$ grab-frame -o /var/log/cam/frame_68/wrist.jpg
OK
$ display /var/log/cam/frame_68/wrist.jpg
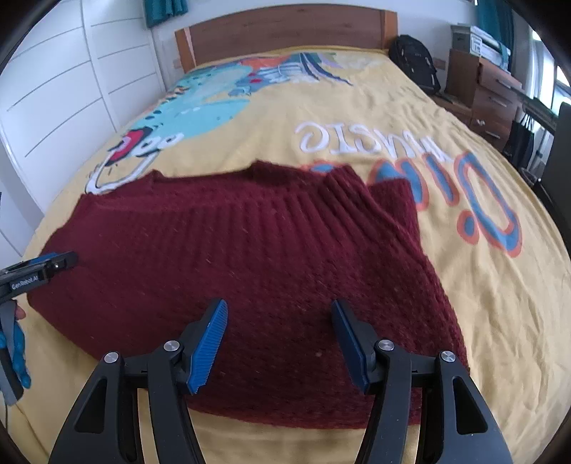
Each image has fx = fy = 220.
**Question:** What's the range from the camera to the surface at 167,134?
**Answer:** 434 millimetres

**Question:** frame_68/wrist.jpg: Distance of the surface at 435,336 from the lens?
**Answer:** 97 millimetres

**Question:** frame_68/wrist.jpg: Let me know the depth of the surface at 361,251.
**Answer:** 150 millimetres

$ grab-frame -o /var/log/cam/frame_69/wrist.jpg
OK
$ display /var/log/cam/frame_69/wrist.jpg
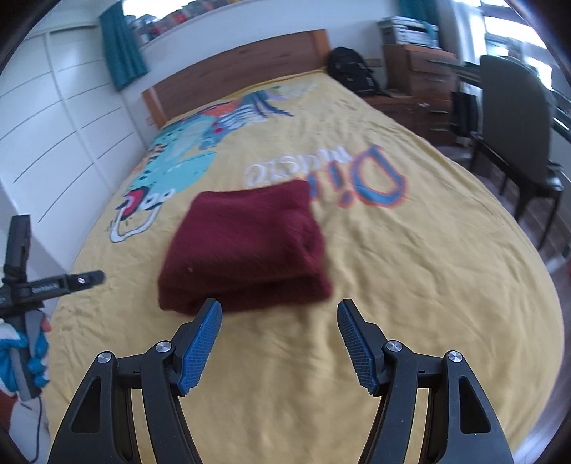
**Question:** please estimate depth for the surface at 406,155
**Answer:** 461 millimetres

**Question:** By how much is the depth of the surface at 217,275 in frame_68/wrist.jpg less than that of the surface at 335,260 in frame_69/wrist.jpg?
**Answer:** 156 millimetres

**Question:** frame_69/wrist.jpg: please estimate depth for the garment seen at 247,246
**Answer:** 268 millimetres

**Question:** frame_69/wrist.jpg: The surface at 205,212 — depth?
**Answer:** 354 millimetres

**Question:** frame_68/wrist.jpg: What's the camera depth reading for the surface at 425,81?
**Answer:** 840 millimetres

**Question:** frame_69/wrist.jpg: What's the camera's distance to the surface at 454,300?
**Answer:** 213 millimetres

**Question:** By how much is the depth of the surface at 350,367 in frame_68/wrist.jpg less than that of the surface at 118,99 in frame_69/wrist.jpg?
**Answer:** 1161 millimetres

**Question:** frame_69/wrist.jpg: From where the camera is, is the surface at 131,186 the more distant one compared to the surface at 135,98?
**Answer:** No

